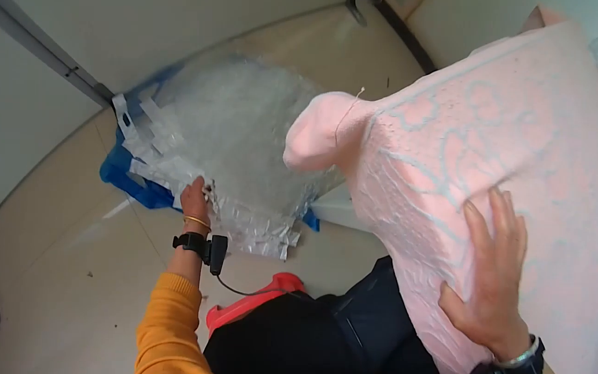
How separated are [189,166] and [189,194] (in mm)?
81

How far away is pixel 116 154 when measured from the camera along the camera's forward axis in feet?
2.652

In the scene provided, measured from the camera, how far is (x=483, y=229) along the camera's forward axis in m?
0.222

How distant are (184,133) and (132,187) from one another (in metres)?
0.255

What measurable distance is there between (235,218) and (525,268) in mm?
730

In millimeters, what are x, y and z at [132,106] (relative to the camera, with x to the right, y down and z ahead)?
(-568, -284, 825)

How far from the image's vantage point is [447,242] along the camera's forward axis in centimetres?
23.5

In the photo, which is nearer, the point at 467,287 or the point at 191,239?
the point at 467,287

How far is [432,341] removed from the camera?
368 mm

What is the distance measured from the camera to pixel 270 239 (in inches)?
33.81

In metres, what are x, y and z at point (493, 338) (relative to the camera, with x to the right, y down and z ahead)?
(0.194, 0.145, 0.200)

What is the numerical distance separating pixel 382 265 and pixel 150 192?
0.737 meters

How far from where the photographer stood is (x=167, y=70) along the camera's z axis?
872 millimetres

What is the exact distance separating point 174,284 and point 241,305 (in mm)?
435

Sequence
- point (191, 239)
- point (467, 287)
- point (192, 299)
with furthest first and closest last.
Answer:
point (191, 239) → point (192, 299) → point (467, 287)

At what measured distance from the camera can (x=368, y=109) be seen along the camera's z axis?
0.239 metres

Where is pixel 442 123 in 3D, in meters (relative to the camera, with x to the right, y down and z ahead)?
(0.137, -0.063, 0.243)

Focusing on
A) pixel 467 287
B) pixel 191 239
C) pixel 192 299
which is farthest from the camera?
pixel 191 239

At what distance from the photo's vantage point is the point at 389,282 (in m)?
0.523

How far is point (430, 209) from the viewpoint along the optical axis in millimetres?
233

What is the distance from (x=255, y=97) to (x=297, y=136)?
0.564 meters
